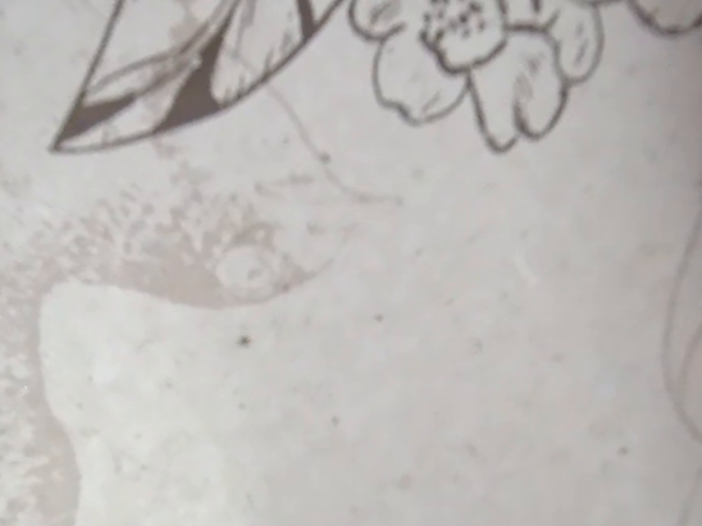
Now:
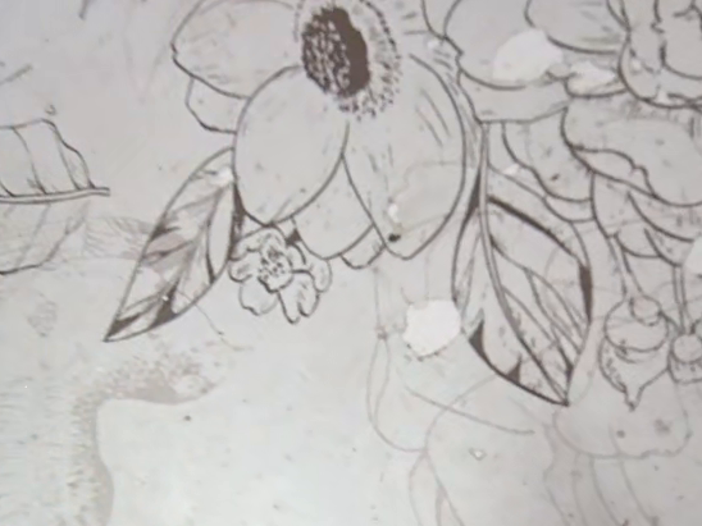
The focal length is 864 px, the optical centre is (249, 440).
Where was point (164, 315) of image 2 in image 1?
[193, 103]
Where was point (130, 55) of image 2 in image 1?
out of view
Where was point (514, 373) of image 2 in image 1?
out of view
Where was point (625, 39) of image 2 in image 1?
out of view
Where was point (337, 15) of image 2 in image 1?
out of view
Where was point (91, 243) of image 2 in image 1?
out of view
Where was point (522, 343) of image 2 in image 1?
out of view
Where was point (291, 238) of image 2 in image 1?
out of view
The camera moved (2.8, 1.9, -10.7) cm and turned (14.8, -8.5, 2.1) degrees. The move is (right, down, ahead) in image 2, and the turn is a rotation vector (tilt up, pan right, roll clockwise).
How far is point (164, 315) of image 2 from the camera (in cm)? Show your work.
In image 1: (193, 103)
Lens distortion: small, but non-square pixels can throw off triangulation
Estimated depth ≈ 20.5 cm
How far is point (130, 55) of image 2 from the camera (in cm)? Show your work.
In image 1: out of view, so can't triangulate
Estimated depth ≈ 22.0 cm
